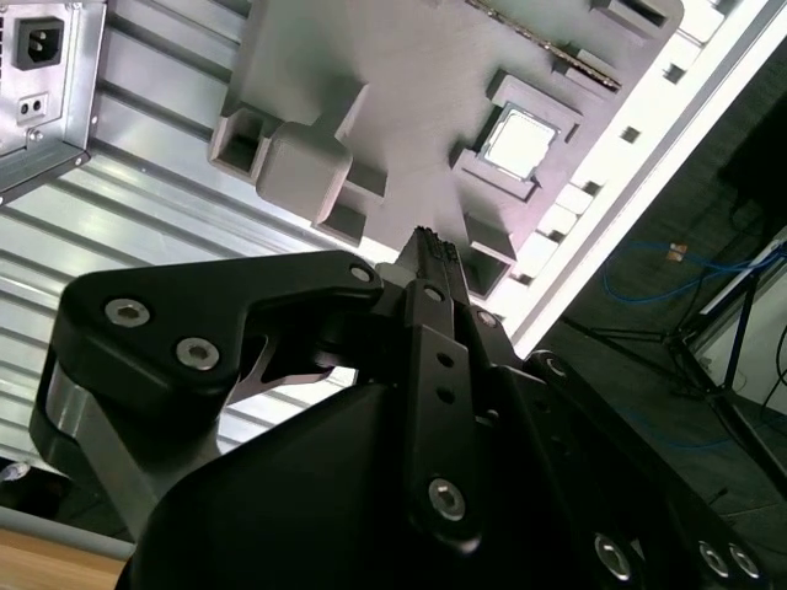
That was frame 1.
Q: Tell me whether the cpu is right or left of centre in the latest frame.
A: right
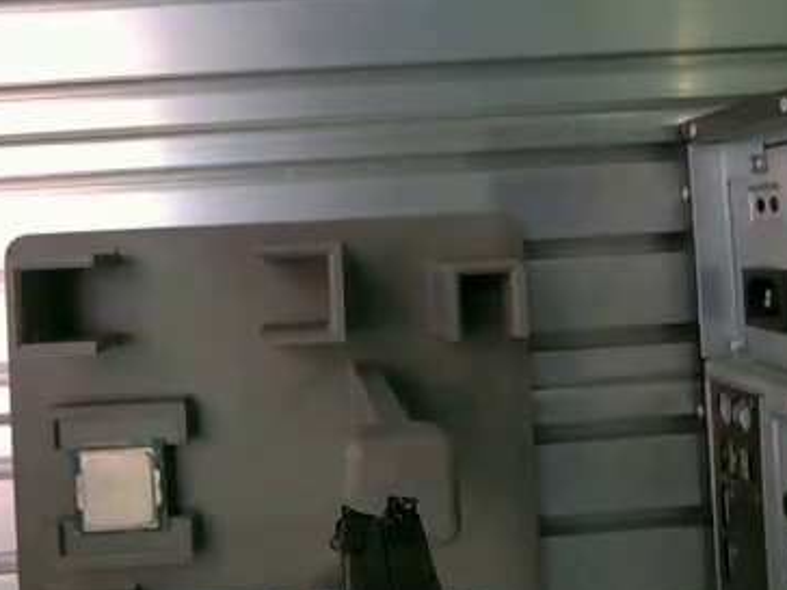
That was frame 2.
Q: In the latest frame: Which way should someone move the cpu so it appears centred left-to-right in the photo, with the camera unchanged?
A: right
